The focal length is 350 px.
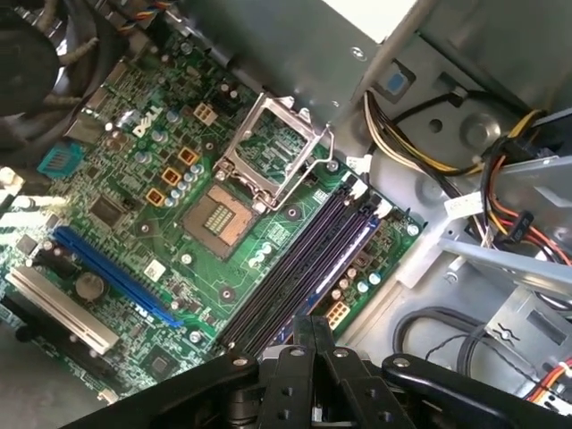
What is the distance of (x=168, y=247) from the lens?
255 mm

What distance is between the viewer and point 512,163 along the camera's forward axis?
0.659ft

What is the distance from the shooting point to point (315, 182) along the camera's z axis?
0.801 feet

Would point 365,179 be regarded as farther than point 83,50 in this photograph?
Yes

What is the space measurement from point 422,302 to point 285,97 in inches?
7.07

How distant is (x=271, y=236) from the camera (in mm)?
253

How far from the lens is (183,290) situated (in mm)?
256

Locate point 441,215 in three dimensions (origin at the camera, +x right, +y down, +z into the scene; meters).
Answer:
(0.114, -0.002, 0.259)

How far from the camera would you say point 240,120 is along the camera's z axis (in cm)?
25.1

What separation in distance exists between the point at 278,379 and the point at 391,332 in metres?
0.195

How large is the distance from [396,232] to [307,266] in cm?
6.8

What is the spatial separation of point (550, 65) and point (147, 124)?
255 millimetres

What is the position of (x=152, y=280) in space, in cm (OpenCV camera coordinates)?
(-9.8, 4.5, 25.6)

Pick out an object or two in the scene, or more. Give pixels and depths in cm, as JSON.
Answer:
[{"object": "processor socket", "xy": [273, 156], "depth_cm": 25.1}]

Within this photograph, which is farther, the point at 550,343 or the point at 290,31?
the point at 550,343

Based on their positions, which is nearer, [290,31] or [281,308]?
[290,31]

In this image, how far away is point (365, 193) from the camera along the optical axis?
24.2 cm

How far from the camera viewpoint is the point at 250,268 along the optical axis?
25.4 centimetres
